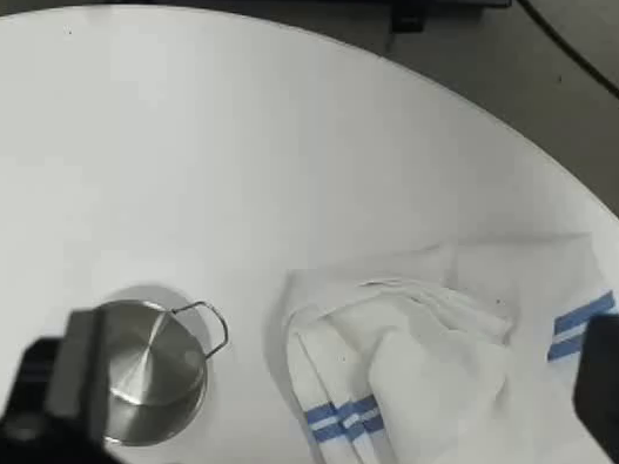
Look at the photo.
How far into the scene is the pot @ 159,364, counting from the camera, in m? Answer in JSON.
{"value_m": 0.58}
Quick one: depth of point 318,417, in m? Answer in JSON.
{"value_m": 0.58}
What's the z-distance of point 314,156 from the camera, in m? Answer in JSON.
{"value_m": 0.58}
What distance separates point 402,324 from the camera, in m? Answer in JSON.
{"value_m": 0.56}
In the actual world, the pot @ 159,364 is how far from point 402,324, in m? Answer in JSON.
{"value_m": 0.16}
